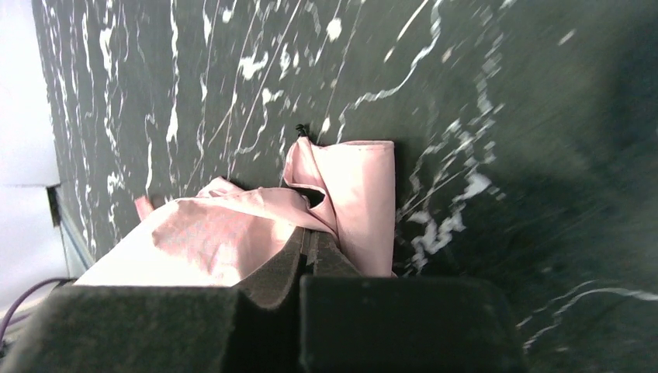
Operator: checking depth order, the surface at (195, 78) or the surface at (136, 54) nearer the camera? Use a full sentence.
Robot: Of the surface at (195, 78) and the surface at (136, 54), the one in front from the camera's view is the surface at (195, 78).
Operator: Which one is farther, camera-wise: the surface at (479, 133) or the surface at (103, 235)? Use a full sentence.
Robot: Depth comparison of the surface at (479, 133) and the surface at (103, 235): the farther is the surface at (103, 235).
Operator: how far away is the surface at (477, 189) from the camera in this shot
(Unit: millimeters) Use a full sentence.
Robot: The surface at (477, 189) has a depth from the camera of 103 millimeters.
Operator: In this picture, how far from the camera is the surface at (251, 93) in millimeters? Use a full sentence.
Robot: Measured from the camera, the surface at (251, 93) is 166 millimeters away.
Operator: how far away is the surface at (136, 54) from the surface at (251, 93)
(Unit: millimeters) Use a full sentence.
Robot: Between the surface at (251, 93) and the surface at (136, 54), the distance is 143 millimeters.
